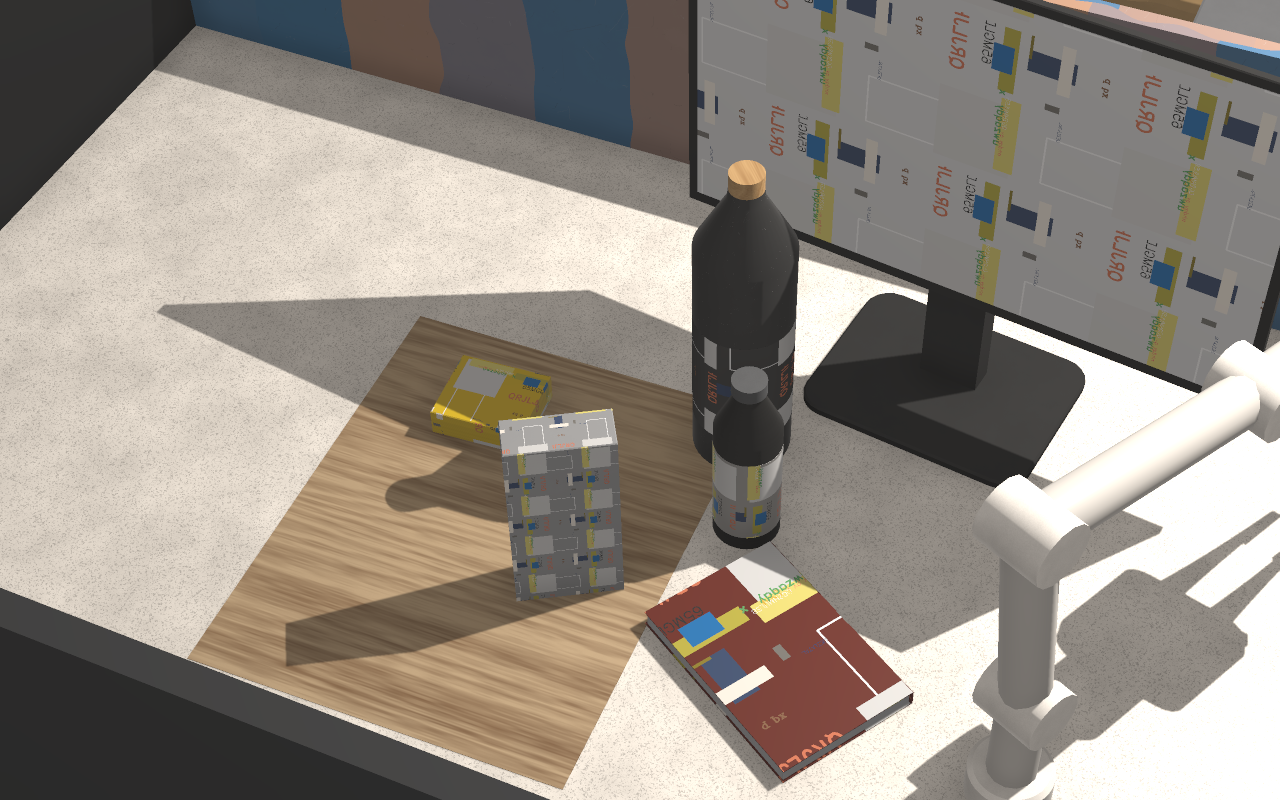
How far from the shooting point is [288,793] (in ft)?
3.418

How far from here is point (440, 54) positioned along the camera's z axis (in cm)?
221.1

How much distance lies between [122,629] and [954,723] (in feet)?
2.266

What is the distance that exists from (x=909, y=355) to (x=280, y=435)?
57.8cm

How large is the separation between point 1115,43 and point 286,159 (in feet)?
3.063

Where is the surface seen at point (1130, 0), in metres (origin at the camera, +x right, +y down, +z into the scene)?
(0.861, -0.701, 3.750)

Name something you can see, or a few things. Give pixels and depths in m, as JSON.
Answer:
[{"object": "bottle", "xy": [747, 463], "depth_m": 1.745}]

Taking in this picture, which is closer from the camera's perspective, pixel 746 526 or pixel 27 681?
pixel 27 681

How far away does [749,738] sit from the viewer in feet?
5.546

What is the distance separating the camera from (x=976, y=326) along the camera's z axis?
6.162 ft

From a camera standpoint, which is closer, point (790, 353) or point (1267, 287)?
point (1267, 287)

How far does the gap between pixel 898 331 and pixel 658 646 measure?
0.416 meters

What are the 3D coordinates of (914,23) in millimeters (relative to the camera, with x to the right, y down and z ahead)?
(216, -296, 1677)

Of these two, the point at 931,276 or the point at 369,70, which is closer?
the point at 931,276

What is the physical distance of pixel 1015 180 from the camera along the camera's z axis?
5.670 ft

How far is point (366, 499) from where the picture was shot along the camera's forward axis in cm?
187.4

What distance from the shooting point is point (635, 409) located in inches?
76.36

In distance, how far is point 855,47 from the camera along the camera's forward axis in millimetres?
1727
